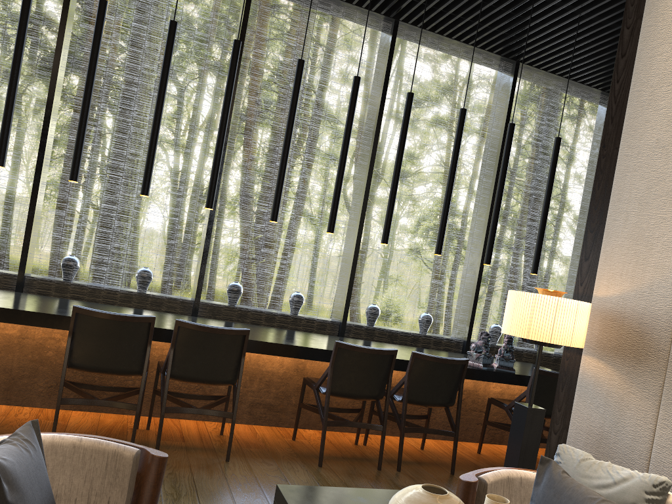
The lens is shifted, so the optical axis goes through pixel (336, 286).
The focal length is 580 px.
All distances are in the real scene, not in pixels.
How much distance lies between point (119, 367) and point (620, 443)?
271cm

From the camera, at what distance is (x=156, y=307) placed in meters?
5.43

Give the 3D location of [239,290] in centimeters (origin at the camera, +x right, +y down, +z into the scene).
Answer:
(-95, 4, 570)

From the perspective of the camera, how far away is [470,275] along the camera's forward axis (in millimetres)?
6494

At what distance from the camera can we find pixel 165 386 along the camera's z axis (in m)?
3.50

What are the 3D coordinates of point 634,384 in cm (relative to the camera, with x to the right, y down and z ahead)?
(131, 43, 254)

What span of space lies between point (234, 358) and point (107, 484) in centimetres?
179

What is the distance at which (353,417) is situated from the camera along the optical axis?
188 inches

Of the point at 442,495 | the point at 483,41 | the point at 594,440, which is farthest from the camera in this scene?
the point at 483,41

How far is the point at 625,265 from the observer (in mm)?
2689

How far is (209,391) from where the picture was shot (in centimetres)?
438

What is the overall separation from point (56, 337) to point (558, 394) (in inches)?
128

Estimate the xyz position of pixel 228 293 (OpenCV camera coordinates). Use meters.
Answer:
(-1.04, 0.07, 5.63)

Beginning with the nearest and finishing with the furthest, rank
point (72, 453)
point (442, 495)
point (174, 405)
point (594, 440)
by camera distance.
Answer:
point (442, 495), point (72, 453), point (594, 440), point (174, 405)

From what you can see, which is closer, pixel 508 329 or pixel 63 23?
pixel 508 329

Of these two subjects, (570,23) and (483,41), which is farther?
(483,41)

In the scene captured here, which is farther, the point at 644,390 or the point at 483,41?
the point at 483,41

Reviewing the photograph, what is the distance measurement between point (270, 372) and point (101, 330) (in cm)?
149

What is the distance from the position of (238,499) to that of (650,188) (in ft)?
8.28

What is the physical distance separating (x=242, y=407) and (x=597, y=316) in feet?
8.87

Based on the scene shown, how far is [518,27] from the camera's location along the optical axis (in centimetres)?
571

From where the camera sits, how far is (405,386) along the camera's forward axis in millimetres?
4064

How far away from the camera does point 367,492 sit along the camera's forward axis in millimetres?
2011
